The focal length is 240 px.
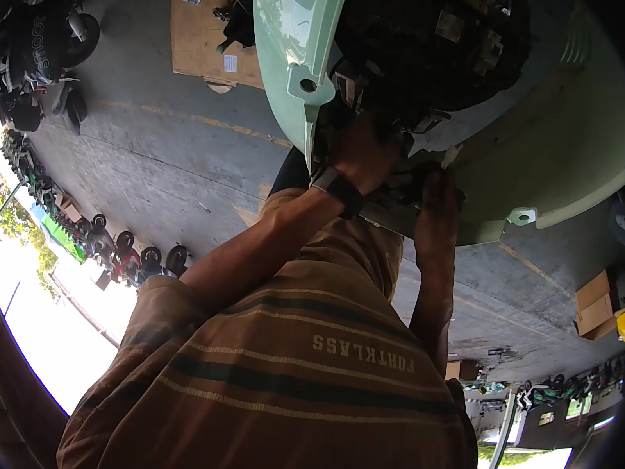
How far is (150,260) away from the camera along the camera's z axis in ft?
13.931

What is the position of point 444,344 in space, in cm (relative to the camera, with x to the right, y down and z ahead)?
(19.9, 16.2, 29.3)

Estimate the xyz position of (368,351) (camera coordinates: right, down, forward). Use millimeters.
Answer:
(54, 108, 199)

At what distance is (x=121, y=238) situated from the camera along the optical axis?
4236mm

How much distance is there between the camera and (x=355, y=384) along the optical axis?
16.7 cm

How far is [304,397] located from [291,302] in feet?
0.316

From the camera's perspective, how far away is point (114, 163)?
224.3cm

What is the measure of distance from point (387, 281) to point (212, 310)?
1.103 ft

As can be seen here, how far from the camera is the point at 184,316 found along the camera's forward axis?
197mm

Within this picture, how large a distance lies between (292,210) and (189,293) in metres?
0.140

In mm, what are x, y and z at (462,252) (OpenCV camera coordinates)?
(1098, 132, 1513)

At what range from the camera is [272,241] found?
0.804ft

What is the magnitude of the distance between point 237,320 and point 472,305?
98.41 inches

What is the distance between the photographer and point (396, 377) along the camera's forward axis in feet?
0.617

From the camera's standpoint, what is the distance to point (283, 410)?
0.130 metres

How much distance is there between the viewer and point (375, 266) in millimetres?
446

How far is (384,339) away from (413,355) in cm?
4.3
